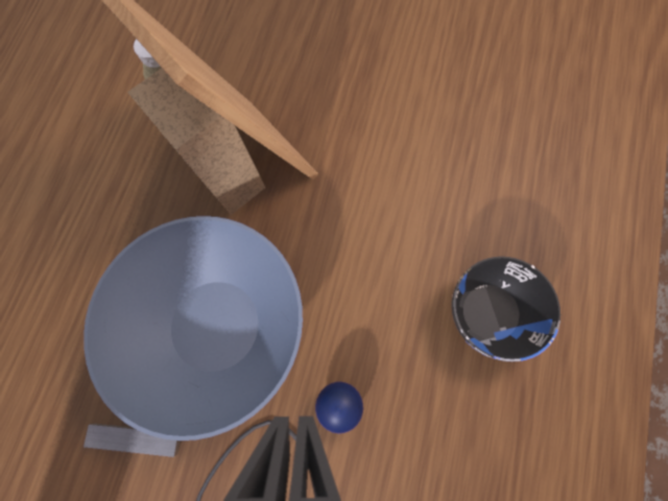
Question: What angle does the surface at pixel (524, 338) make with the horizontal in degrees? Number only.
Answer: 56

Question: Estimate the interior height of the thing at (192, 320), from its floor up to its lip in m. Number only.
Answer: 0.059

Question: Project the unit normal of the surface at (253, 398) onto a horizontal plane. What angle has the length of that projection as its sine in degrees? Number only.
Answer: 55

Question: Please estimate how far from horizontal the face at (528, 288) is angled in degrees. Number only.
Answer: 62

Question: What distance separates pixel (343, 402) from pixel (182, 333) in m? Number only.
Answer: 0.182

